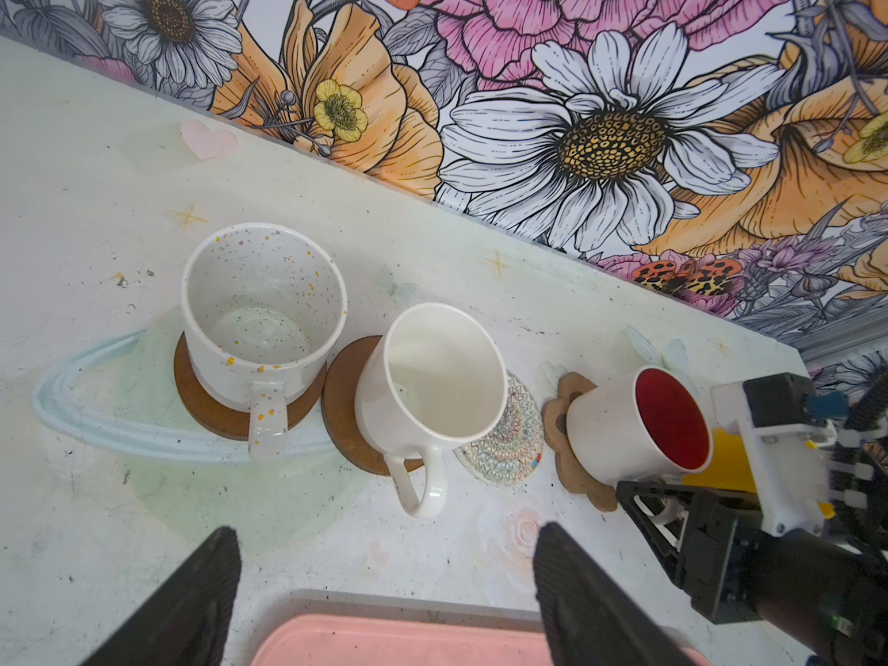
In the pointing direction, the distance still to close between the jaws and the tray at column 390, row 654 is 7 centimeters.
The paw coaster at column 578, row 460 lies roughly 33 centimeters from the fingertips.
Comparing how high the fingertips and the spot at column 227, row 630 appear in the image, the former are higher.
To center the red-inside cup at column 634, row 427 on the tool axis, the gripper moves 20 centimeters to the right and 12 centimeters down.
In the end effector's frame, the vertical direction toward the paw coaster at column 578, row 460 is down.
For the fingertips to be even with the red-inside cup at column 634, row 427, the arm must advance 18 centimeters.
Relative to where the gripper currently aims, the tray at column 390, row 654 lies 0 centimeters to the right and 20 centimeters down.
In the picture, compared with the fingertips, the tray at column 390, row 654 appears lower.
